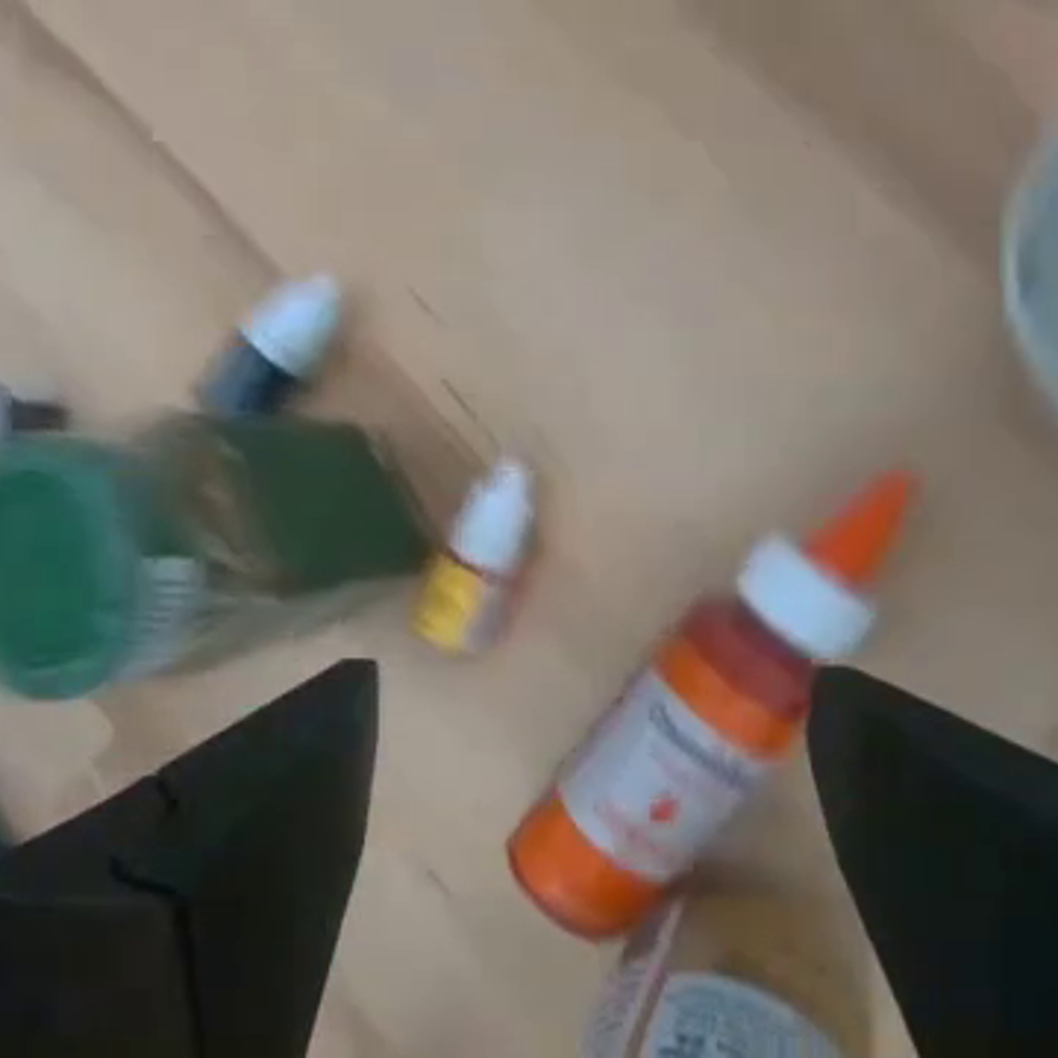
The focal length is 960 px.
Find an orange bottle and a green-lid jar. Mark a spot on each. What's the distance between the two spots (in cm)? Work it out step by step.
Orange bottle: pixel (692, 733), depth ≈ 19.6 cm
Green-lid jar: pixel (148, 545), depth ≈ 15.1 cm
Gap in the image plane ≈ 10.2 cm
Depth gap = 19.6 − 15.1 = 4.5 cm
Distance = √(gap in the image plane² + depth gap²) = √(10.2² + 4.5²) = 11.1 cm
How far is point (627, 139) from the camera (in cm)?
22.2
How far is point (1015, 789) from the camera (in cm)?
7.3
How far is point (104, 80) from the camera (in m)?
0.271
